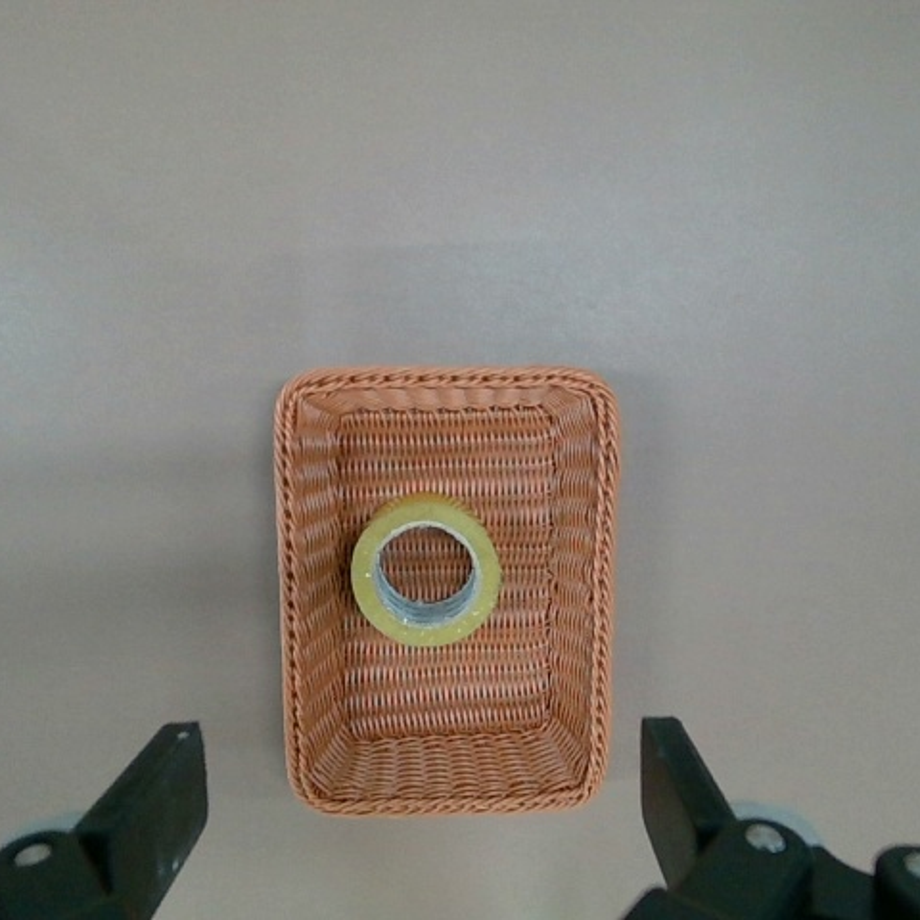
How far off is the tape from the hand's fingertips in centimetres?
about 39.9 cm
